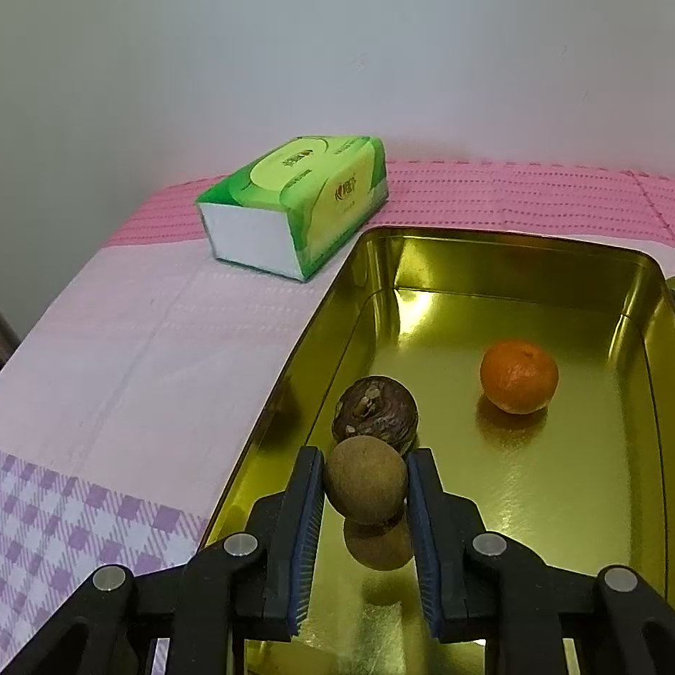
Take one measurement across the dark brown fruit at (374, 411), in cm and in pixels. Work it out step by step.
Physical size ≈ 3.6 cm
Edges: (338, 403), (417, 421)
Size in the image = √((417 − 338)² + (421 − 403)²) = 81 px
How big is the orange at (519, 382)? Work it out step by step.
Physical size ≈ 3.4 cm
Edges: (519, 339), (519, 414)
Size in the image = 414 − 339 = 75 px
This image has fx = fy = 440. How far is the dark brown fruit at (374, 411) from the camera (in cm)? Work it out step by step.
Distance from the camera = focal length × physical size / size in the image = 440 × 3.6 / 81 = 19.6 cm
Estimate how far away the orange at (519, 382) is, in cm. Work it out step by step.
Distance from the camera = focal length × physical size / size in the image = 440 × 3.4 / 75 = 19.9 cm
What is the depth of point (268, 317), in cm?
28.3
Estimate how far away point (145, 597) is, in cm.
6.4
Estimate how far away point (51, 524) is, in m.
0.19
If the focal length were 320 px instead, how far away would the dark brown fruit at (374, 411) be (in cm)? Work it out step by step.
Distance from the camera = focal length × physical size / size in the image = 320 × 3.6 / 81 = 14.2 cm
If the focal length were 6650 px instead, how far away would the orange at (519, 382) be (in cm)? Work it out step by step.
Distance from the camera = focal length × physical size / size in the image = 6650 × 3.4 / 75 = 301.5 cm
